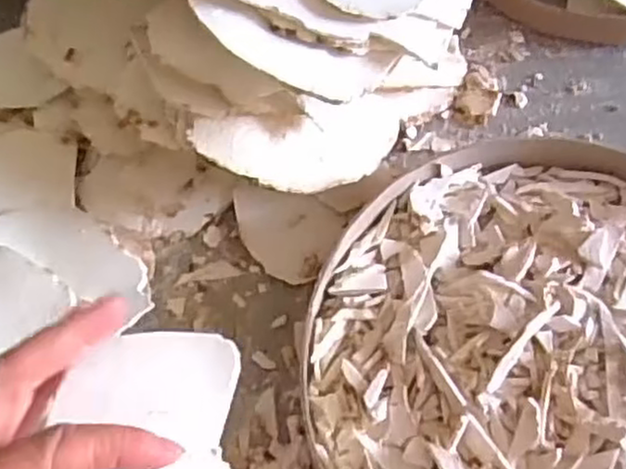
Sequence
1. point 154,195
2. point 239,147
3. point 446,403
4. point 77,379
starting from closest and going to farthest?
point 77,379
point 446,403
point 239,147
point 154,195

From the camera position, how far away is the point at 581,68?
1.800ft

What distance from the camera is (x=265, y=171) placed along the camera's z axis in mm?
438

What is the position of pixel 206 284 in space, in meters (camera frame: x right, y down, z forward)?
(-0.068, 0.031, 0.475)

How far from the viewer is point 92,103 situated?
0.494 m

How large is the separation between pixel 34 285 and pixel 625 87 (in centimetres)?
44.9

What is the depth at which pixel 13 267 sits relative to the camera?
0.446 meters

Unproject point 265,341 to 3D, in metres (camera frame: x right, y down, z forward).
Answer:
(-0.028, 0.065, 0.452)

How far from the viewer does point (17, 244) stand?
457 millimetres

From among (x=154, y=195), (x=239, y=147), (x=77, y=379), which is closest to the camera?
(x=77, y=379)

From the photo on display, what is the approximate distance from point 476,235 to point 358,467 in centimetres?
16.5

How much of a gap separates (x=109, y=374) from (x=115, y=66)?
24.5 cm

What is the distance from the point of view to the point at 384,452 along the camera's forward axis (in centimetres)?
38.5

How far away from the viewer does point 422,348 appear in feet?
1.325

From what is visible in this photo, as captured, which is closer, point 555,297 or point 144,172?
point 555,297

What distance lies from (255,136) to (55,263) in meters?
0.141

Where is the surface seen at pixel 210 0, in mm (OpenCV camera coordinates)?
(-62, -143, 425)

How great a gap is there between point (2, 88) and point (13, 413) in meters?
0.312

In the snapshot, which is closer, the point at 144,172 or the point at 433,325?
the point at 433,325

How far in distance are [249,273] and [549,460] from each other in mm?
217

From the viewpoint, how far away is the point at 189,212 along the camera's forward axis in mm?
494

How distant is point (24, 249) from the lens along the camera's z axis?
17.89 inches

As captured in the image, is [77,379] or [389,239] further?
[389,239]
